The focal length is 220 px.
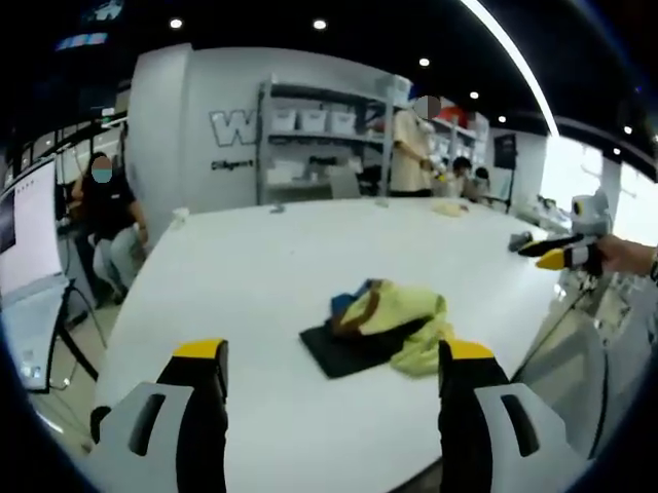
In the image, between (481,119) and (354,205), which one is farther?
(481,119)

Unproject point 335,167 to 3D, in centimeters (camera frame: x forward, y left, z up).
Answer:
(225.3, -2.1, 84.6)

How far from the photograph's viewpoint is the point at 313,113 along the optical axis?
6.761 feet

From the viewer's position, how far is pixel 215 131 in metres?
2.107

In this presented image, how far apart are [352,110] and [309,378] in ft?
10.968

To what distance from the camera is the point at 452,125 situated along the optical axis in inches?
117.41

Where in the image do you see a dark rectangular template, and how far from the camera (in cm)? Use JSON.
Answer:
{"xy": [334, 351], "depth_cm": 31.3}

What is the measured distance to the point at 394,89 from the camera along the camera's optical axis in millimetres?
2299

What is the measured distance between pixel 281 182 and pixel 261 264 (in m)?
1.802

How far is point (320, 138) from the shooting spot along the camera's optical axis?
2.626 metres

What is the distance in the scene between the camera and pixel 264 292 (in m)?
0.453

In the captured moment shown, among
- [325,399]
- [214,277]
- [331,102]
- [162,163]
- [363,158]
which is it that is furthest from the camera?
[363,158]

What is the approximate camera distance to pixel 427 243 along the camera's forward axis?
75.6 centimetres

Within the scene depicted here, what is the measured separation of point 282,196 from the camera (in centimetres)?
265.2

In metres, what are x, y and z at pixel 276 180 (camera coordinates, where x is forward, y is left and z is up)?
(2.144, 0.596, 0.687)

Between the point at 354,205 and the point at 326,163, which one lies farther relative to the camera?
the point at 326,163

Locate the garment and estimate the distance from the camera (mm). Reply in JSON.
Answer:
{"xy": [396, 312], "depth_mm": 327}

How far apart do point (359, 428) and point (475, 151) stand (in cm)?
525.8

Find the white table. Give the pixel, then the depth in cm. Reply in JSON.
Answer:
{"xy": [257, 266], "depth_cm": 54.9}

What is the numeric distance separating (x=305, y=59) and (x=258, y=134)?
1315mm
